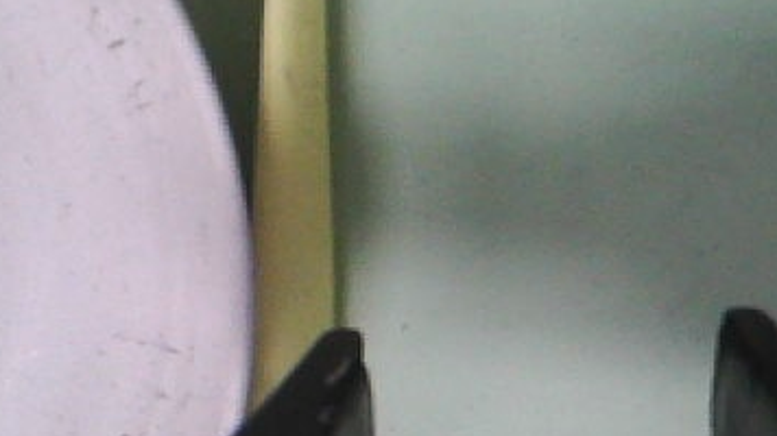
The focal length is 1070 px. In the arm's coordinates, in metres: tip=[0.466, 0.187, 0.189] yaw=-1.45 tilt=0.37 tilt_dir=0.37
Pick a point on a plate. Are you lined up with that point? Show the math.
Plate: pixel (46, 249)
Where the gripper would land: (597, 294)
Gap right in the picture ≈ -0.089 m
Gap up in the picture ≈ 0.011 m
Picture right, in the arm's axes = (cos(yaw), sin(yaw)) = (cos(-1.45), sin(-1.45)) = (0.121, -0.993)
Picture up, in the arm's axes = (-sin(yaw), cos(yaw)) = (0.993, 0.121)
Move = gap right × picture right + gap up × picture up = -0.089 × (0.121, -0.993) + 0.011 × (0.993, 0.121) = (0.000, 0.090) m
Target = tip + move = (0.466, 0.187) + (0.000, 0.090) = (0.466, 0.277) m
Length of the move = √(0.000² + 0.090²) = 0.090 m
Lined up (within 0.02 m)? 0.090 ≥ 0.02, so no
